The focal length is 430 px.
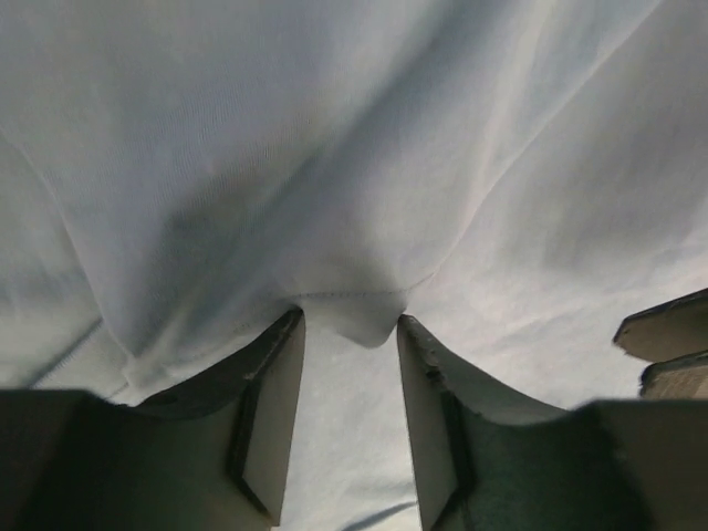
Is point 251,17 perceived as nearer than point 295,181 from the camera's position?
Yes

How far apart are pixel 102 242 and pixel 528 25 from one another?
140mm

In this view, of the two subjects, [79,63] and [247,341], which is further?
[247,341]

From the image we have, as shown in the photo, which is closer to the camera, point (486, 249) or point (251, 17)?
point (251, 17)

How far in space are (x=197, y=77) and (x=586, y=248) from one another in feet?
0.562

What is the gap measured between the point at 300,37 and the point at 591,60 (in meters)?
0.103

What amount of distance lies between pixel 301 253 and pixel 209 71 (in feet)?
0.192

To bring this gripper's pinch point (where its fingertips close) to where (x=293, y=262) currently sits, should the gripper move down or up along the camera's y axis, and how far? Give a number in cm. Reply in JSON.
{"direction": "up", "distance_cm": 2.2}

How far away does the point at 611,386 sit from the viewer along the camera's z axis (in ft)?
0.858

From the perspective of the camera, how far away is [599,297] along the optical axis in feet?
0.699

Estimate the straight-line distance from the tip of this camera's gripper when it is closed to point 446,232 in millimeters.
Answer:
49

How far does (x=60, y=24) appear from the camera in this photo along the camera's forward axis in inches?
3.76

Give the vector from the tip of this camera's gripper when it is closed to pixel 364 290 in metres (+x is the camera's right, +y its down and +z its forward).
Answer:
(0.005, -0.012, 0.009)

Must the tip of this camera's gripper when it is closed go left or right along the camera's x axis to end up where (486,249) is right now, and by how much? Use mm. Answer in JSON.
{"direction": "right", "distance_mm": 54}

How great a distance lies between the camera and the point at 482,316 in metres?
0.189

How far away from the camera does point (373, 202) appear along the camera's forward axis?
14.0 centimetres

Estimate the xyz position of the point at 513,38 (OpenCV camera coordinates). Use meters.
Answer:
(0.048, -0.070, 0.130)

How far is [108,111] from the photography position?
10.6 centimetres

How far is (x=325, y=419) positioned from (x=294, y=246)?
0.281 feet

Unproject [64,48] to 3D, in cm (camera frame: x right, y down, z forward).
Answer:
(-6.7, -5.1, 9.8)

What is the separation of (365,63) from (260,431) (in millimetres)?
100

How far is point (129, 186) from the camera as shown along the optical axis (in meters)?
0.115

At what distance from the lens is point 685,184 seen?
197 millimetres

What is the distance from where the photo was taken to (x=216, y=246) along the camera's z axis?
0.435 feet

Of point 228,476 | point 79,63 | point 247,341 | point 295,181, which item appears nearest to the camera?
point 228,476

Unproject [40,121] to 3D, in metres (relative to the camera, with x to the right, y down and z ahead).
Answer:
(-0.076, -0.036, 0.102)

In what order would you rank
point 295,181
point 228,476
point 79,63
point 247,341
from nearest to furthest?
point 228,476 → point 79,63 → point 295,181 → point 247,341
